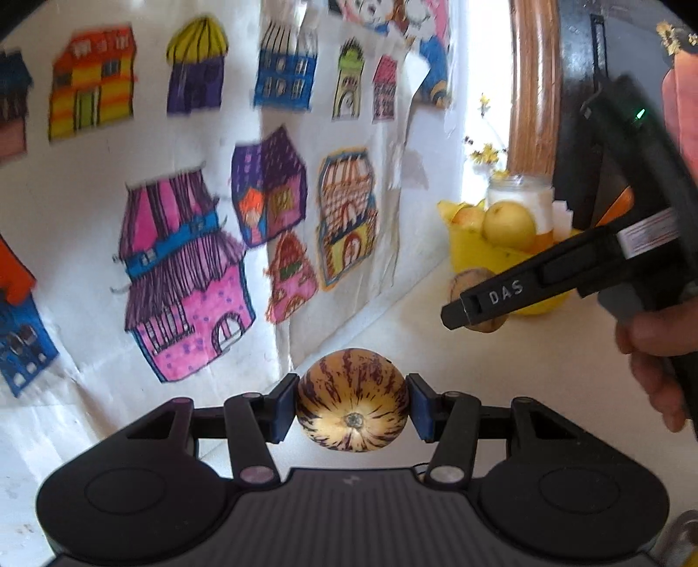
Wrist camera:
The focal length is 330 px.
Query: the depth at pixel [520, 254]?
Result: 285 millimeters
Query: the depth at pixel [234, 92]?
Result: 133 millimeters
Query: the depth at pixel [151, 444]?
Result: 62 millimeters
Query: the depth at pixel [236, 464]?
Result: 63 millimeters
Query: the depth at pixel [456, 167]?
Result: 414 millimeters
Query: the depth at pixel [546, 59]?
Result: 301 millimeters
